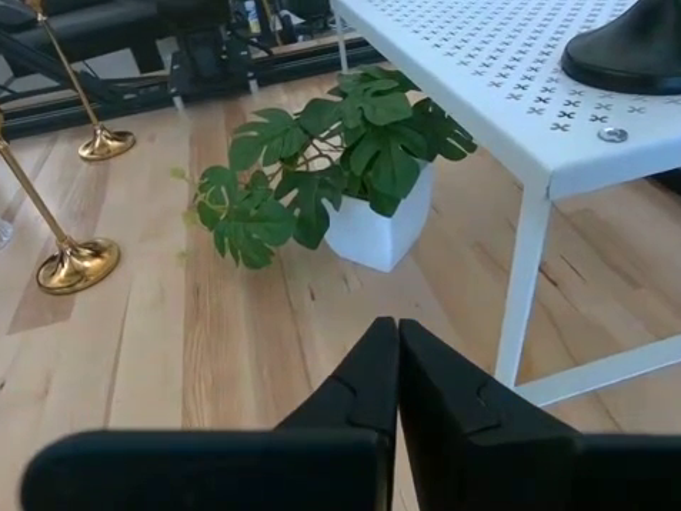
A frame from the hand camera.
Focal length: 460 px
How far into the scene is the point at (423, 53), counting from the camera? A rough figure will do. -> Its depth is about 25 cm.
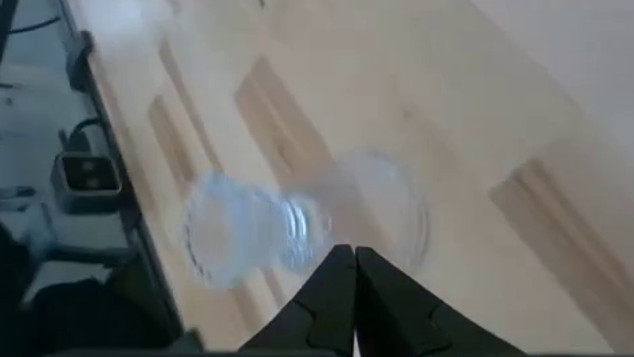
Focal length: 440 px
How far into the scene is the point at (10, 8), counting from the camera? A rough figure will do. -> Its depth is about 63 cm.
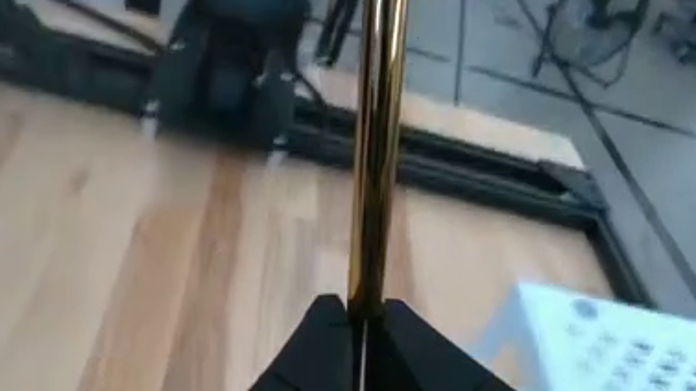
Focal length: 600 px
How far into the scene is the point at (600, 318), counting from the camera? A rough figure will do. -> Its depth is about 25 cm.
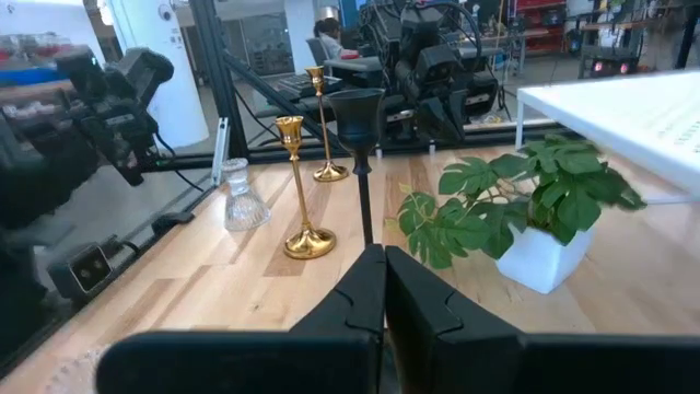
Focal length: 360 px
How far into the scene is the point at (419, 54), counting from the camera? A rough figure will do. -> Its depth is about 57 cm.
